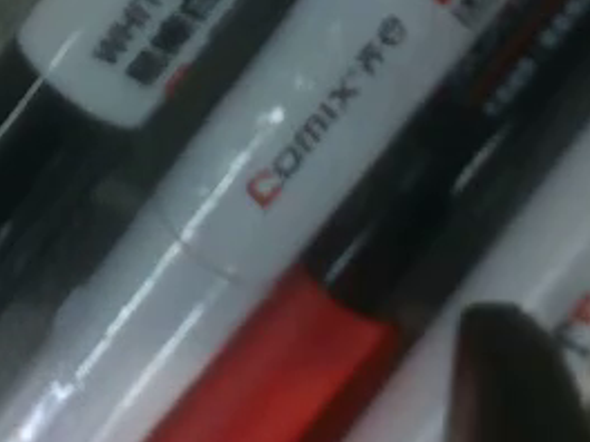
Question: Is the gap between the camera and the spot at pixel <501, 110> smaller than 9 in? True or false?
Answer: True.

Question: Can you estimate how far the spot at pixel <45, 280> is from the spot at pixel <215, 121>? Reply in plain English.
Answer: Around 1 in, point to point.

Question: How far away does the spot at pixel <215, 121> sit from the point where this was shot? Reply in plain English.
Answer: The spot at pixel <215, 121> sits about 5 in away.

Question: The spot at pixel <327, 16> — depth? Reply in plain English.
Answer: It's about 5 in away.

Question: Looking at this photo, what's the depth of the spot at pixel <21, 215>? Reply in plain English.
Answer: About 5 in.

